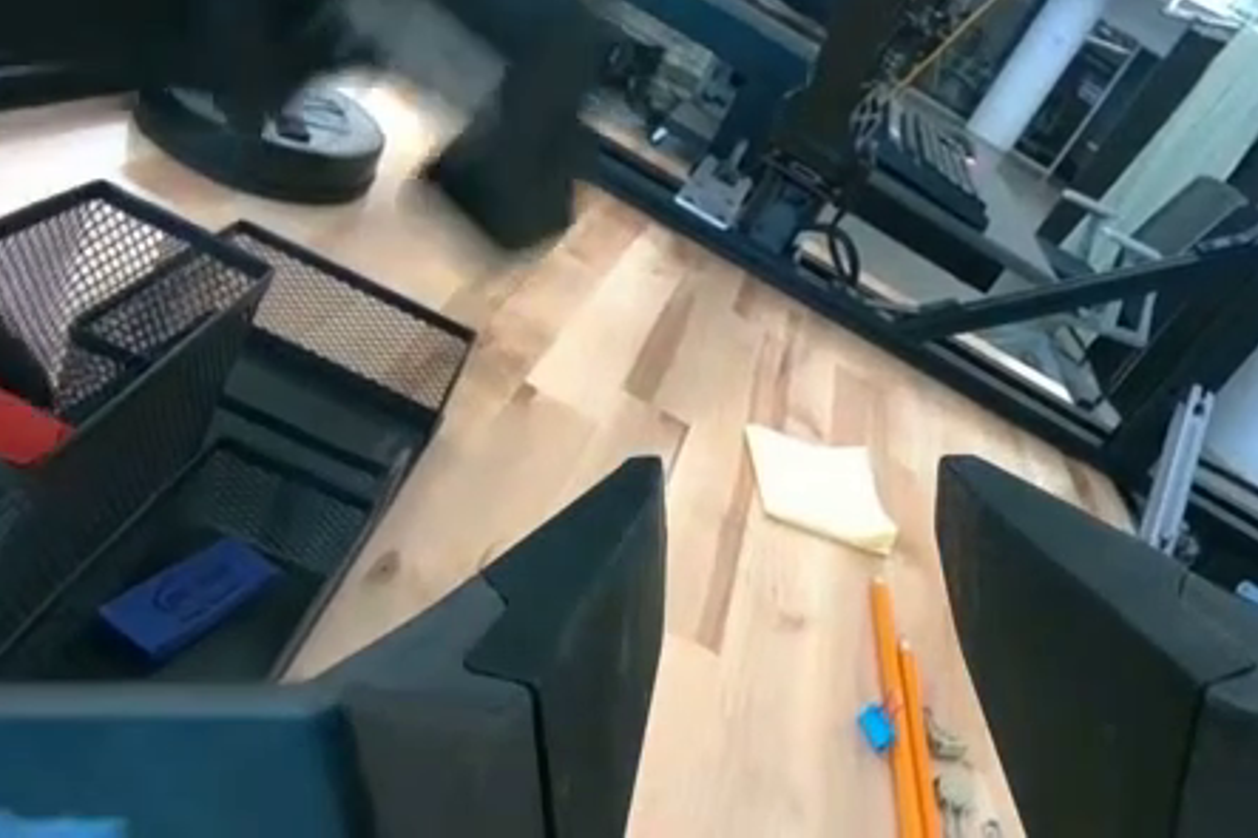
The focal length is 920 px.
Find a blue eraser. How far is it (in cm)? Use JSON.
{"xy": [197, 592], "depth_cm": 26.1}
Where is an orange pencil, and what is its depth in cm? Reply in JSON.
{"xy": [893, 694], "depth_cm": 39.3}
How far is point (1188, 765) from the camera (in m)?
0.059
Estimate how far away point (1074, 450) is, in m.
0.757
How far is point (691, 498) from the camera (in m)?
0.446
